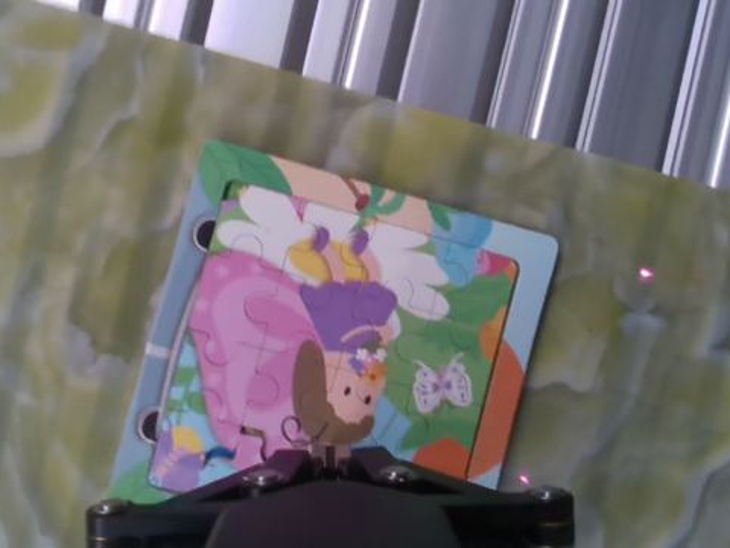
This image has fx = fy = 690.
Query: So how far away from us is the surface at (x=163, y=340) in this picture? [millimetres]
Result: 268 mm
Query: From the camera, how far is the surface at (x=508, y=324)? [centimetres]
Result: 28.4 cm
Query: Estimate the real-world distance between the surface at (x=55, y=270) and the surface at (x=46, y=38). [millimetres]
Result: 91 mm
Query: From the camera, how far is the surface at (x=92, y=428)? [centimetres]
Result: 26.9 cm
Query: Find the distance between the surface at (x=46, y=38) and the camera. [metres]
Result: 0.267 m
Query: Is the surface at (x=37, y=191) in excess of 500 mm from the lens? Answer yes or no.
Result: No
